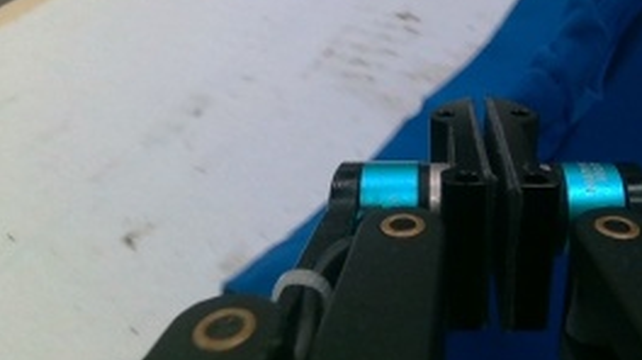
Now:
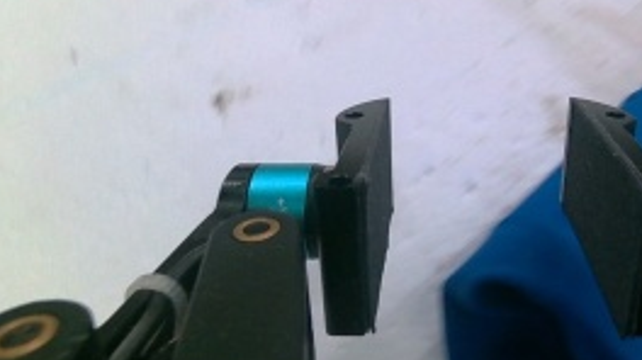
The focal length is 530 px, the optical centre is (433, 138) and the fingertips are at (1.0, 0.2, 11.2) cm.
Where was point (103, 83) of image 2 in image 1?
[37, 253]
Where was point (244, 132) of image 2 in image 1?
[151, 260]
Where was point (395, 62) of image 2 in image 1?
[269, 164]
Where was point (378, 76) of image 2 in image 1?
[255, 181]
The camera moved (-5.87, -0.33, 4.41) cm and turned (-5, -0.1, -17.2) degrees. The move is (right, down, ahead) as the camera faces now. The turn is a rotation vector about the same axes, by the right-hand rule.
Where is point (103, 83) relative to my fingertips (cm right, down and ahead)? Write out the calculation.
Match in image 1: (37, 253)
Lens distortion: small
With the camera's turn undone = (37, 253) rotated by (5, 0.1, 17.2) degrees = (31, 85)
Disparity in x = 31 − 103 = -72 px
Pixels from centre = 31 − 433 = -402 px
Depth = (focal length × move right − pixels from centre × move ahead) ÷ disparity = (530 × (-5.87) − (-402) × 4.41) ÷ (-72) = (-3111.1 − (-1772.82)) ÷ (-72) = -1338.28 ÷ (-72) = 18.6 cm
Right of the camera = (x − centre x) × depth ÷ focal length = (103 − 433) × 18.6 ÷ 530 = -11.6 cm
Down from the camera = (y − centre y) × depth ÷ focal length = (83 − 138) × 18.6 ÷ 530 = -1.9 cm
Offset = (right, down, depth) − fingertips = (-11.6, -1.9, 18.6) − (1.0, 0.2, 11.2) = (-12.6, -2.1, 7.4) cm
Between the fingers? no
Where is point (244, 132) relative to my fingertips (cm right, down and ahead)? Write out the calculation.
Match in image 1: (151, 260)
Lens distortion: small
With the camera's turn undone = (151, 260) rotated by (5, 0.1, 17.2) degrees = (138, 126)
Disparity in x = 138 − 244 = -106 px
Pixels from centre = 138 − 433 = -295 px
Depth = (focal length × move right − pixels from centre × move ahead) ÷ disparity = (530 × (-5.87) − (-295) × 4.41) ÷ (-106) = (-3111.1 − (-1300.95)) ÷ (-106) = -1810.15 ÷ (-106) = 17.1 cm
Right of the camera = (x − centre x) × depth ÷ focal length = (244 − 433) × 17.1 ÷ 530 = -6.1 cm
Down from the camera = (y − centre y) × depth ÷ focal length = (132 − 138) × 17.1 ÷ 530 = -0.2 cm
Offset = (right, down, depth) − fingertips = (-6.1, -0.2, 17.1) − (1.0, 0.2, 11.2) = (-7.1, -0.4, 5.9) cm
Between the fingers? no
